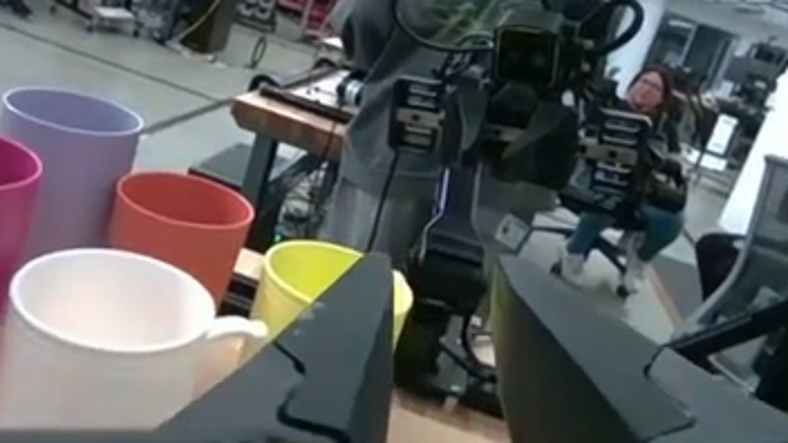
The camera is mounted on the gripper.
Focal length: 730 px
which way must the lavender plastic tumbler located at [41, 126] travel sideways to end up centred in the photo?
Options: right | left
right
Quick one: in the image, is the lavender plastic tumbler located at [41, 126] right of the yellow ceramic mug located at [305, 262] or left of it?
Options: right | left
left
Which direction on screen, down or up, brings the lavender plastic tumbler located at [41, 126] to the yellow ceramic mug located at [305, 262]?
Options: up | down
down
